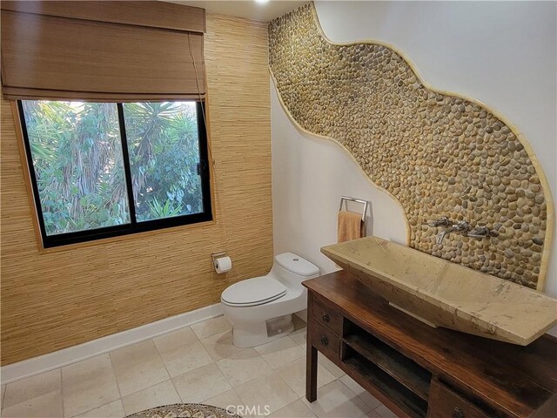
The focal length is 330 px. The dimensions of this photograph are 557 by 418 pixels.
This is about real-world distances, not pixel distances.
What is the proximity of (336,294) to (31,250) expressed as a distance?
1.91m

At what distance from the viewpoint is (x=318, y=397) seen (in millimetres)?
1993

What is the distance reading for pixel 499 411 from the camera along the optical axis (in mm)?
1021

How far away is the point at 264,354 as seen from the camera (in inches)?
93.3

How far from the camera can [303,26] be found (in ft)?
7.43

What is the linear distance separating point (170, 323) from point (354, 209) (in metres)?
1.73

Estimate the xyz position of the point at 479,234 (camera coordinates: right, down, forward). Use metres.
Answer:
(0.89, 0.11, 1.46)

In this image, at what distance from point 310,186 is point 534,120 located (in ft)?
4.68

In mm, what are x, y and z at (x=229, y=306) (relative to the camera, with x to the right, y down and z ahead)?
(-335, 662, 2264)

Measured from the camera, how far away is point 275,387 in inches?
81.9

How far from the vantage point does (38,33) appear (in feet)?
6.25

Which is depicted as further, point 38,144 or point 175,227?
point 175,227

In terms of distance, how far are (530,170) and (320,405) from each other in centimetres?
162

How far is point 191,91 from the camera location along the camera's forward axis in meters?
2.41

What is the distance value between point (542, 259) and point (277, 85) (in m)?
2.06

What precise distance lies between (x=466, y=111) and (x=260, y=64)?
1708mm

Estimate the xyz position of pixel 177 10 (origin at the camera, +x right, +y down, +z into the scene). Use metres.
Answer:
(-0.68, -1.34, 2.24)

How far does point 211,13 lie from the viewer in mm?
2387

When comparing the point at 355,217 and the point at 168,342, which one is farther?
the point at 168,342

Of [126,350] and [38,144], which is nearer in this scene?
[38,144]

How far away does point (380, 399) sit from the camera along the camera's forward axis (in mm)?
1475
